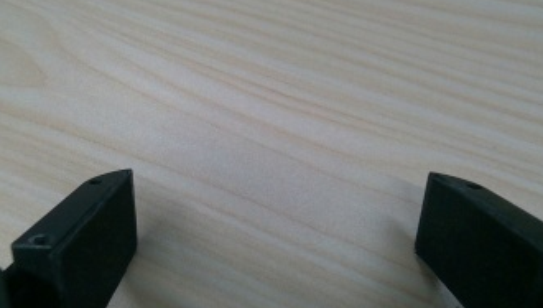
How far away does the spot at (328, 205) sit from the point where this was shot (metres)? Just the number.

0.109

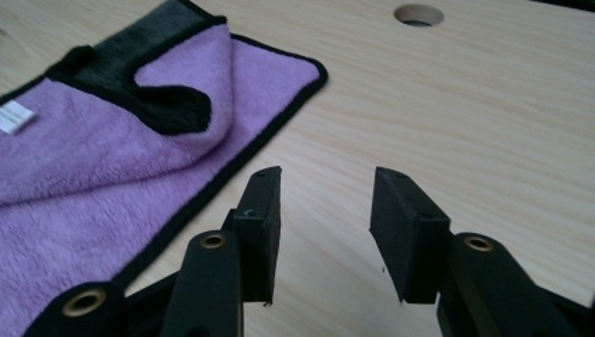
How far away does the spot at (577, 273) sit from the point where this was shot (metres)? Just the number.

0.148

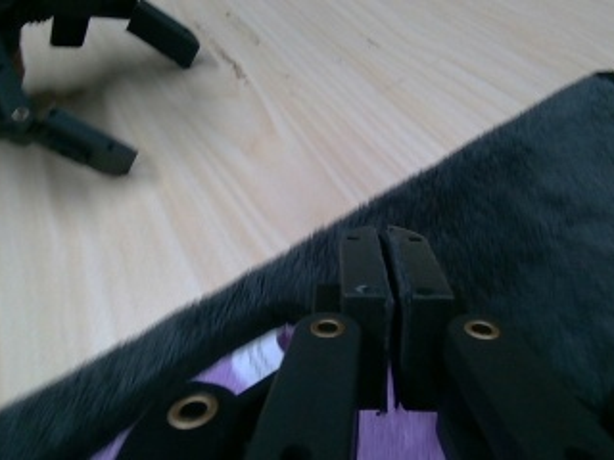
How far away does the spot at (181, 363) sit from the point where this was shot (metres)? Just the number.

0.133

